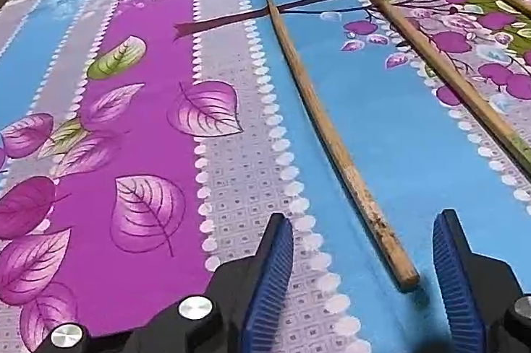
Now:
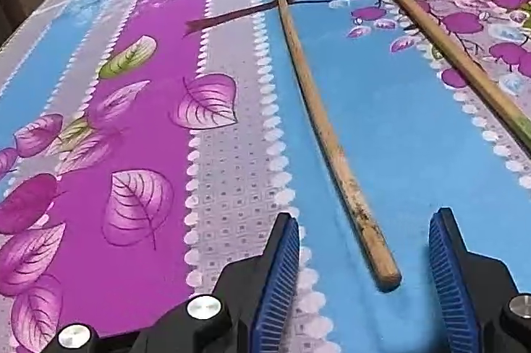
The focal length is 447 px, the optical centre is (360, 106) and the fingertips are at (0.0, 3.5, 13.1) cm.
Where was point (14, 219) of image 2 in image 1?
[11, 223]
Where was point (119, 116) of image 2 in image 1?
[114, 119]
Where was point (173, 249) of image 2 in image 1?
[192, 256]
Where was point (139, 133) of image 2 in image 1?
[140, 138]
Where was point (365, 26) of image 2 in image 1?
[359, 40]
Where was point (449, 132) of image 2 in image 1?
[448, 148]
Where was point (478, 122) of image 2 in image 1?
[473, 138]
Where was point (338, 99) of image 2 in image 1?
[342, 112]
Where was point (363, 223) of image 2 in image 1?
[381, 231]
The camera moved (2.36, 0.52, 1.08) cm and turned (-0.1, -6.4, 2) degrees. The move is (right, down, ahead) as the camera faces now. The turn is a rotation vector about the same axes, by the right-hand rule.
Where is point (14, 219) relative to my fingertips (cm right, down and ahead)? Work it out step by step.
Same point in image 1: (11, 223)
Lens distortion: too large to triangulate
Depth ≈ 16.1 cm
Right of the camera ≈ -16.6 cm
Down from the camera ≈ 5.4 cm
From the fingertips = (right, down, depth) - fingertips = (-16.6, 5.4, 16.1) - (0.0, 3.5, 13.1) = (-16.6, 1.9, 3.0) cm
Between the fingers? no
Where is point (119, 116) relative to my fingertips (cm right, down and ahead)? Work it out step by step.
Same point in image 1: (114, 119)
Lens distortion: noticeable, but triangulation still works here
Corrected for the turn = (114, 119) rotated by (0.1, 6.4, -2) degrees = (176, 125)
Parallax in x = 176 - 119 = 57 px
Pixels from centre = 176 - 360 = -184 px
Depth = (focal length × move right - pixels from centre × move ahead) / parallax = (447 × 2.36 - (-184) × 1.08) / 57 = (1054.92 - (-198.72)) / 57 = 1253.64 / 57 = 22.0 cm
Right of the camera ≈ -13.3 cm
Down from the camera ≈ 0.6 cm
From the fingertips = (right, down, depth) - fingertips = (-13.3, 0.6, 22.0) - (0.0, 3.5, 13.1) = (-13.3, -2.9, 8.9) cm
Between the fingers? no
